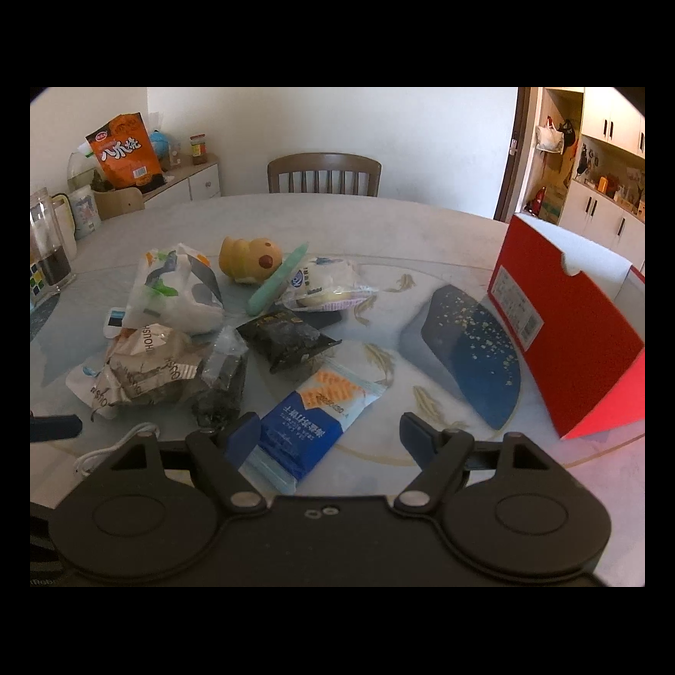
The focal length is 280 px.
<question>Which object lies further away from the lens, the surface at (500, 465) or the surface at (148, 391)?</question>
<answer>The surface at (148, 391).</answer>
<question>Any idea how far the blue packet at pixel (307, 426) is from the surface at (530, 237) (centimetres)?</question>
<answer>About 26.6 centimetres.</answer>
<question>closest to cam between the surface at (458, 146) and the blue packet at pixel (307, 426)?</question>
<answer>The blue packet at pixel (307, 426).</answer>
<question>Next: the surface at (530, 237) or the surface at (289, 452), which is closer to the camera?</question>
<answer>The surface at (289, 452).</answer>
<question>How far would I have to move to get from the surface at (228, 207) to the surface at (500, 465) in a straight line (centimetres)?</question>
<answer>About 59.8 centimetres.</answer>
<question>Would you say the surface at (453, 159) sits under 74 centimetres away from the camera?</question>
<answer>Nope.</answer>
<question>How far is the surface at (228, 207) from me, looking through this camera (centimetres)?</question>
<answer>About 50.3 centimetres.</answer>
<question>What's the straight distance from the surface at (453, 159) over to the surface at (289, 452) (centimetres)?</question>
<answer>About 132.5 centimetres.</answer>
